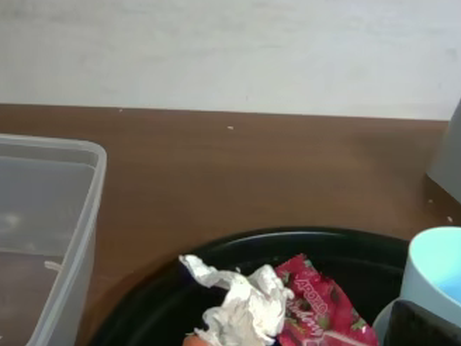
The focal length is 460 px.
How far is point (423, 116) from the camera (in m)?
0.653
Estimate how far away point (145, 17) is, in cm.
57.0
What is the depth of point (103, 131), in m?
0.566
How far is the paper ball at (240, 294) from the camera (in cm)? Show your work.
True span ≈ 5.8 cm
Edges: (204, 321), (273, 271)
Span in pixels = √((273 − 204)² + (321 − 271)²) = 85 px
Depth = focal length × true span / span in pixels = 460 × 5.8 / 85 = 31.4 cm
